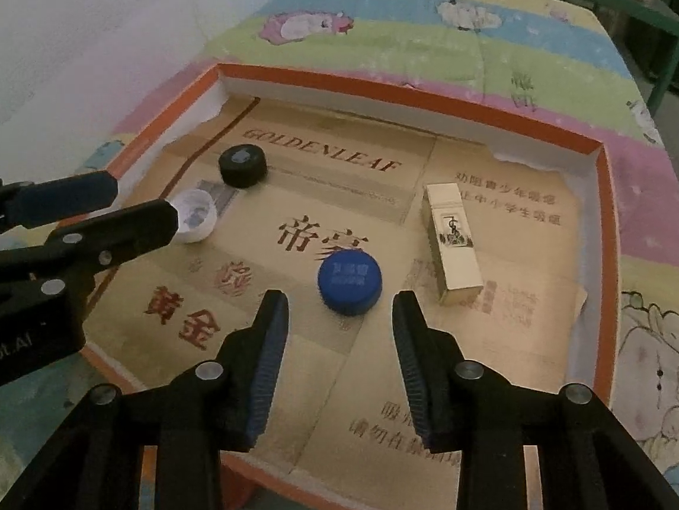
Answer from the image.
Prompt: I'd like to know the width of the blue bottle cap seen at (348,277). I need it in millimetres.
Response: 29

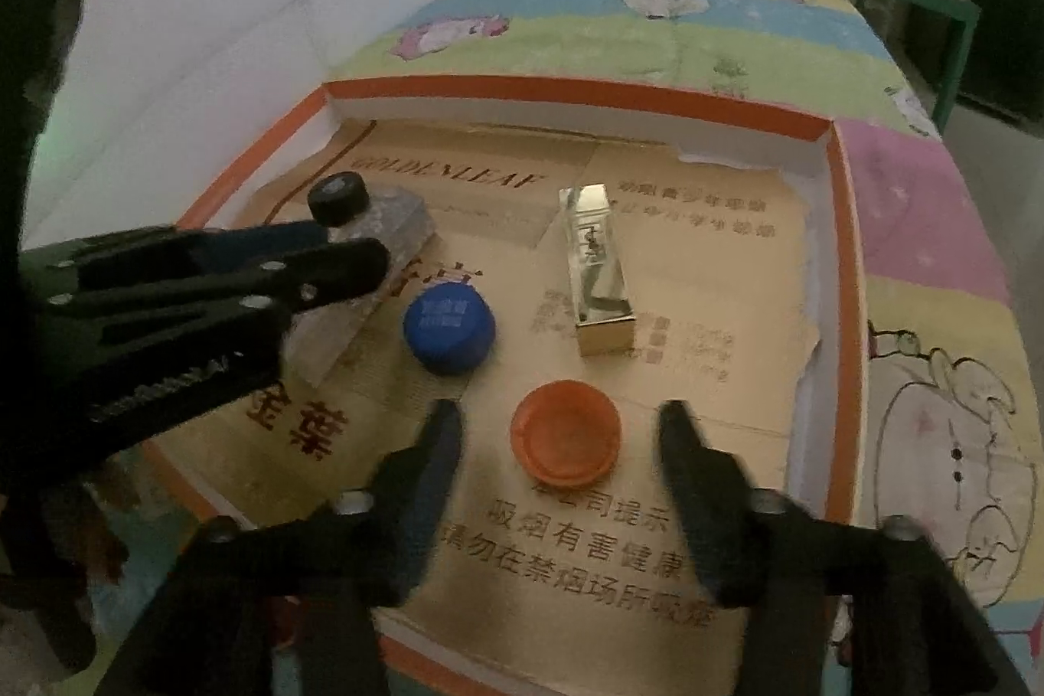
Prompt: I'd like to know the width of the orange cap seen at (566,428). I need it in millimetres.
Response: 30

